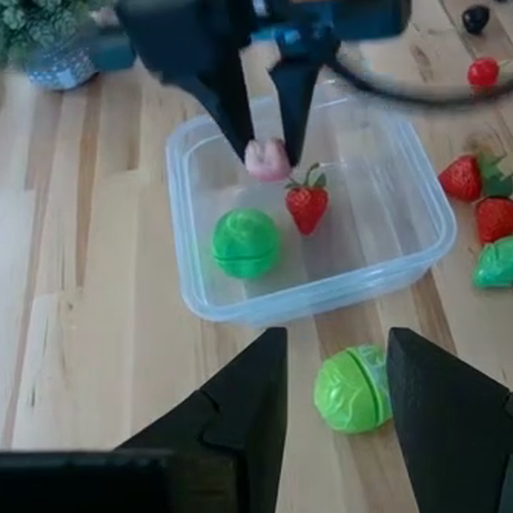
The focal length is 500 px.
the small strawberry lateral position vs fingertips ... left: 0.8 centimetres
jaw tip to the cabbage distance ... 19.0 centimetres
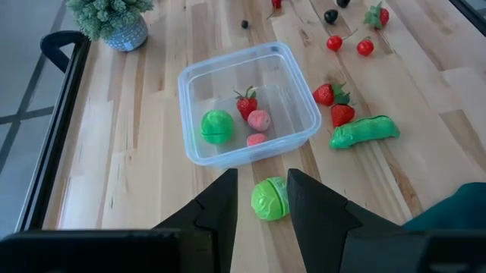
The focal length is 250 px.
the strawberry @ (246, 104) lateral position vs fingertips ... left: 0.9 centimetres
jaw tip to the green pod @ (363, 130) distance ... 25.9 centimetres
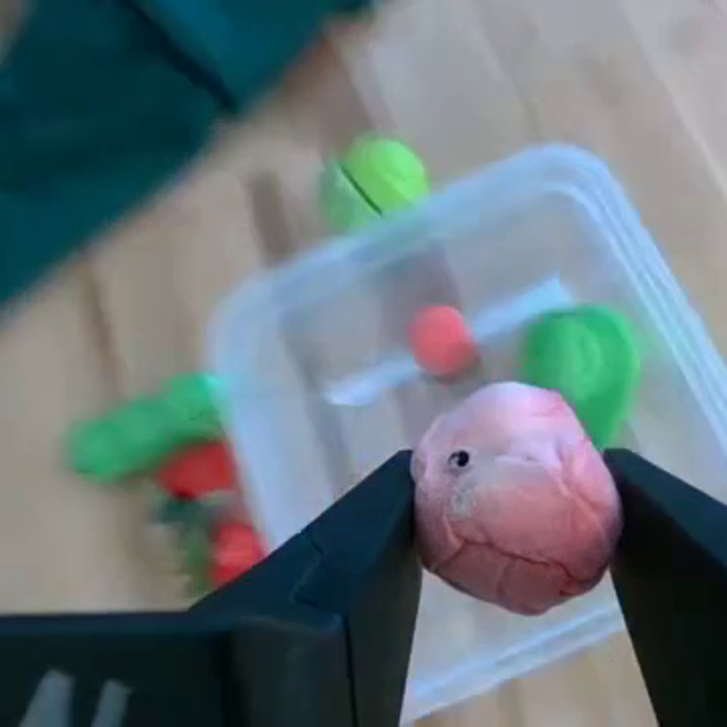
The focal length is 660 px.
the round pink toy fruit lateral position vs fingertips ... left: 0.3 centimetres
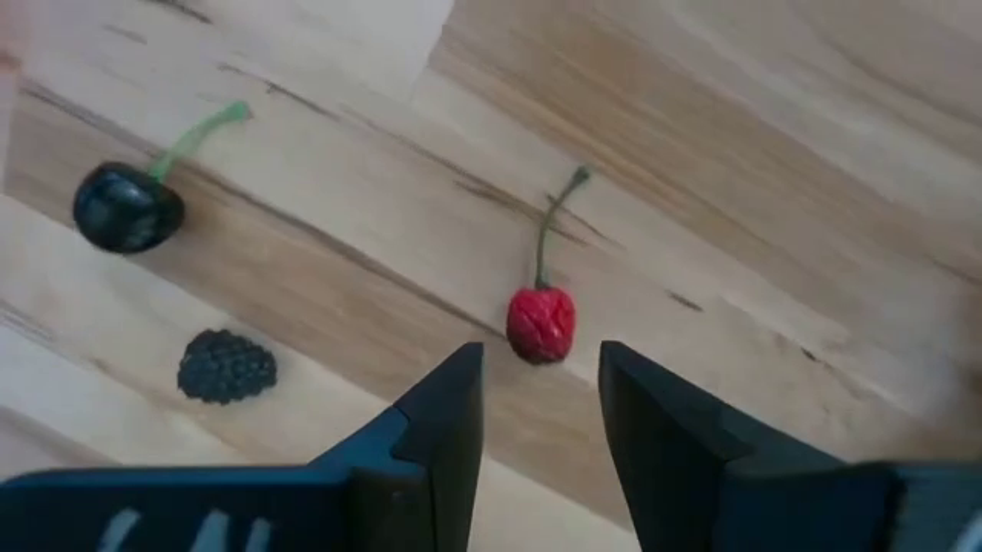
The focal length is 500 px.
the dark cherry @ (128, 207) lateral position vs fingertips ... left: 11.1 centimetres
